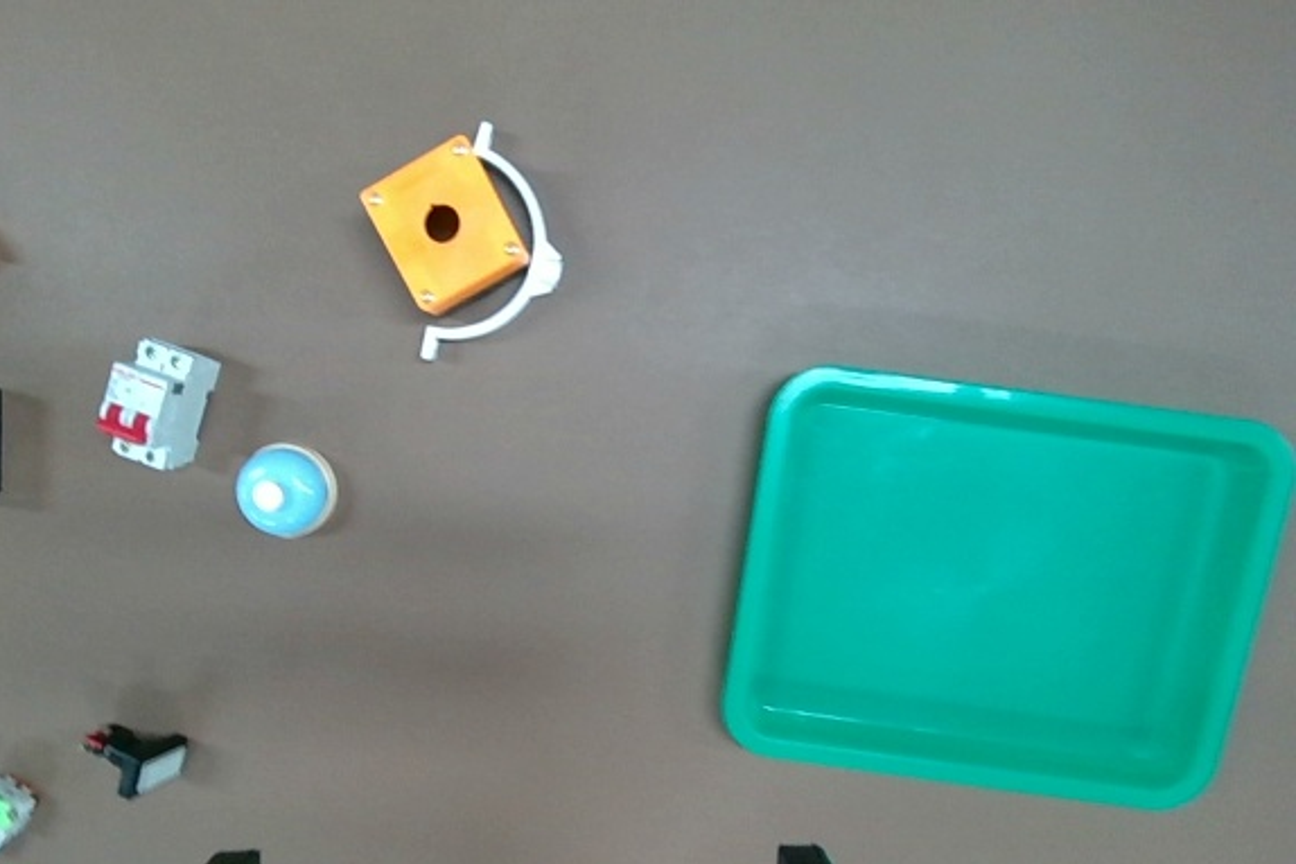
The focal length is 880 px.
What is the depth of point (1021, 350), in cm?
56.5
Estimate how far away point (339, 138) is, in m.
0.565
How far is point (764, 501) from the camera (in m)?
0.565
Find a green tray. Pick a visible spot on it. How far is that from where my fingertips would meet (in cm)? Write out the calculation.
Where the fingertips would meet: at (521, 862), depth ≈ 16.4 cm
Green tray: at (1003, 592), depth ≈ 59.0 cm
Ahead = object depth - fingertip depth = 59.0 - 16.4 = 42.6 cm
Right of the fingertips ≈ 29.9 cm
Down from the fingertips ≈ -2.8 cm
Straight-line distance = √(ahead² + right² + down²) = √(42.6² + 29.9² + (-2.8)²) = 52.1 cm
